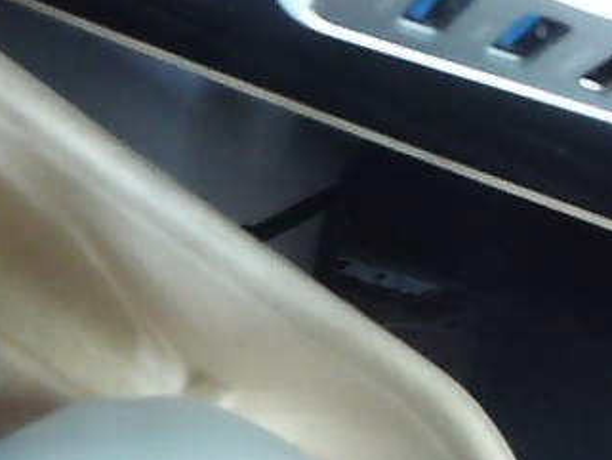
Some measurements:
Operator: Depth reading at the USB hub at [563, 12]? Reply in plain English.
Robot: Around 9.2 centimetres.
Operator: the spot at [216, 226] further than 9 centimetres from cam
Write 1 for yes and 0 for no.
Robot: 1
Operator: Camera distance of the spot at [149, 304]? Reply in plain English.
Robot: 14.2 centimetres, roughly.
